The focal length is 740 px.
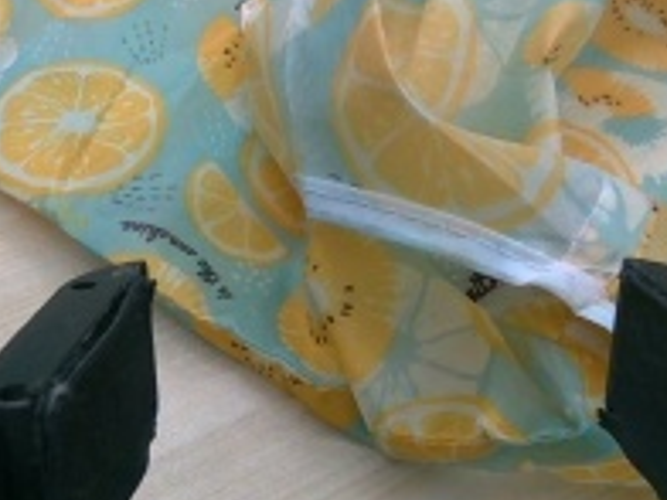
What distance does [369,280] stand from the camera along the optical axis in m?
0.169

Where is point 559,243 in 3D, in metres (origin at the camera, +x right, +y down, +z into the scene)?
(0.040, -0.001, 0.130)

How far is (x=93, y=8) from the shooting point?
0.237 meters

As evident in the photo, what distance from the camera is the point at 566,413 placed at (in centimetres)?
14.5

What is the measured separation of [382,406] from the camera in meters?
0.162

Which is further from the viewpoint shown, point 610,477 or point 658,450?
point 610,477

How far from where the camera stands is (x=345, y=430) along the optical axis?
183 millimetres

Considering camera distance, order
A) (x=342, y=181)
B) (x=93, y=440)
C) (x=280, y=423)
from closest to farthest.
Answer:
(x=93, y=440) < (x=342, y=181) < (x=280, y=423)

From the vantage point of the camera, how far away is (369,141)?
0.137 meters

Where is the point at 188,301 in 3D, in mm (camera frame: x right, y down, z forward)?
(-37, 13, 189)

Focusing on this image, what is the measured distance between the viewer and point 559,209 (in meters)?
0.130

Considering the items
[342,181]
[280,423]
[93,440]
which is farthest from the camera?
[280,423]

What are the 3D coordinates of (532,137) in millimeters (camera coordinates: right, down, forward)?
(38, -22, 143)

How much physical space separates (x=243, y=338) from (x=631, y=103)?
149 millimetres

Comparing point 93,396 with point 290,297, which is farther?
point 290,297

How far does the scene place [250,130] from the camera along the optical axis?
0.223 meters

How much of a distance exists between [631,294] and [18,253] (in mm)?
168

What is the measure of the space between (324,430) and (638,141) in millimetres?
135

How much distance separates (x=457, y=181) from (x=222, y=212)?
0.298 feet

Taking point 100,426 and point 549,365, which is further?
point 549,365

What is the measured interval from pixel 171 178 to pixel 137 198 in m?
0.012

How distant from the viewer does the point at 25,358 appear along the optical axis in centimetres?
7.6
